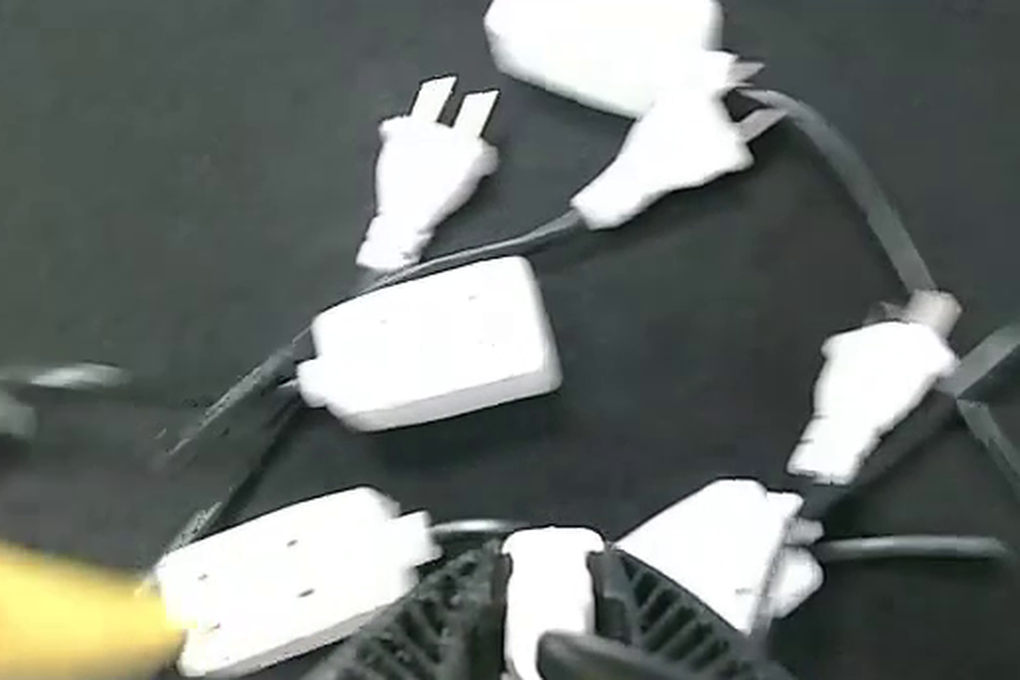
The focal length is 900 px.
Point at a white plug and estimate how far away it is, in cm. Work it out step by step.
Location: (431, 165)
Edge pixels: (377, 166), (476, 184)
Span in the image = sqrt((476 - 377)**2 + (184 - 166)**2) = 101 px
Physical span ~ 2.7 cm
Depth = focal length * physical span / span in the image = 900 * 2.7 / 101 = 24.1 cm
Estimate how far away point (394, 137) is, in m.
0.234
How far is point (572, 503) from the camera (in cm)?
21.1
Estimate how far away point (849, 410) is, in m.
0.199
